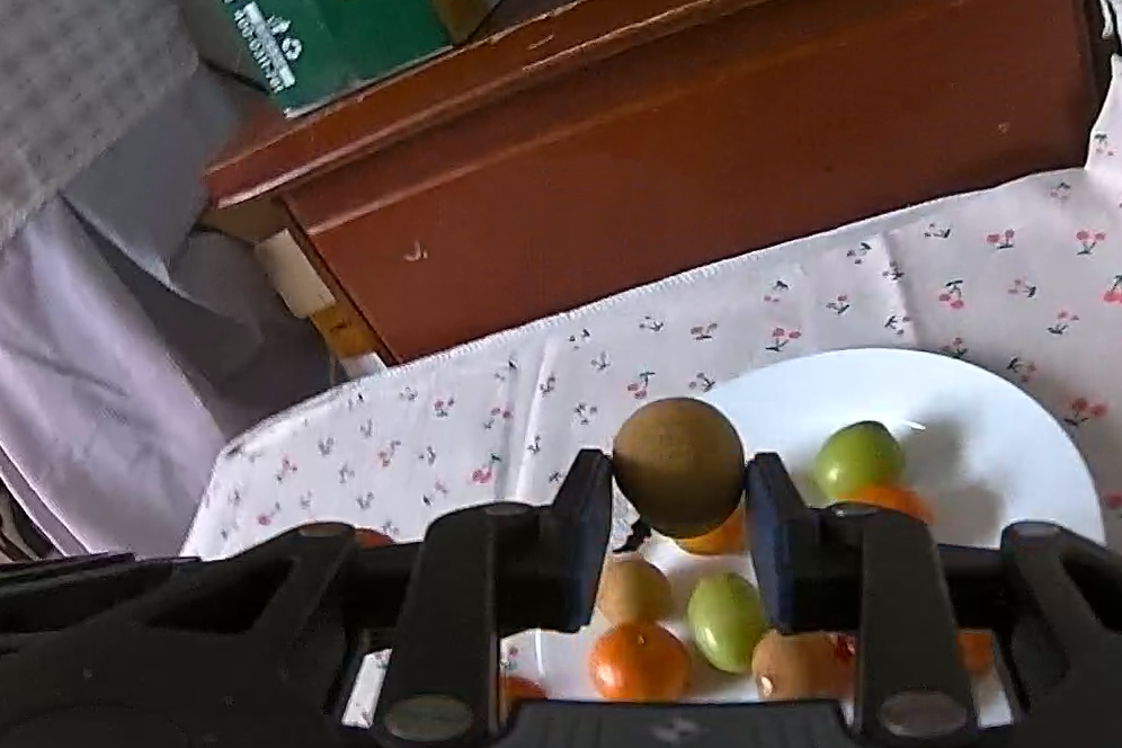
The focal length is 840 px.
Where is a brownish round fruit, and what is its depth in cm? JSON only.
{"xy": [675, 454], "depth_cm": 14.1}
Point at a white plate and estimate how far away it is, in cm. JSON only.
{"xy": [988, 460], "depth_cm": 28.7}
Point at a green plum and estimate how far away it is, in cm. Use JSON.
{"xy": [863, 454], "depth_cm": 28.6}
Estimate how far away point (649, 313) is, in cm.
44.3
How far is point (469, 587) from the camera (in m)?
0.08
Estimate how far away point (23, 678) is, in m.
0.05
